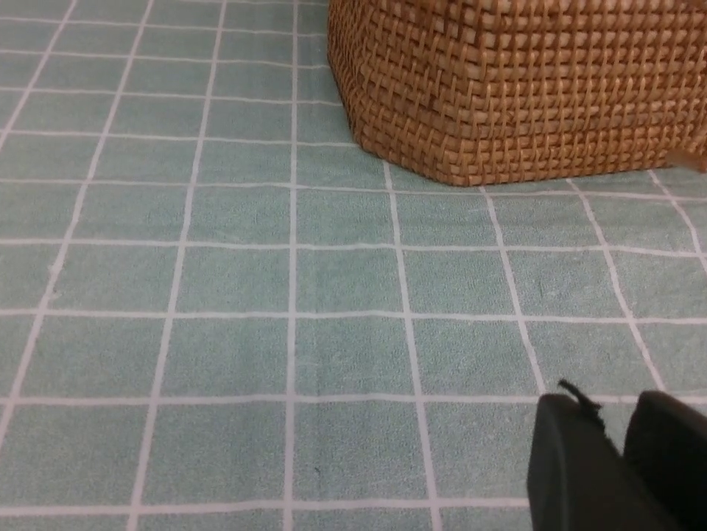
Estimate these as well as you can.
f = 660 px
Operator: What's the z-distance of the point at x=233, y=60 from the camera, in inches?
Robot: about 15.8 in
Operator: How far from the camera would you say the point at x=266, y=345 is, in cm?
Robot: about 25.4 cm
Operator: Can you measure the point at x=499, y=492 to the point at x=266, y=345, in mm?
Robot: about 99 mm
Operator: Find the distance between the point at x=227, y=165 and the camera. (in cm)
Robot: about 33.0 cm
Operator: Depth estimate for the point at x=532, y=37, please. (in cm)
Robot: about 28.3 cm
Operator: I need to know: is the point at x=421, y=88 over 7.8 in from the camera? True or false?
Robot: true
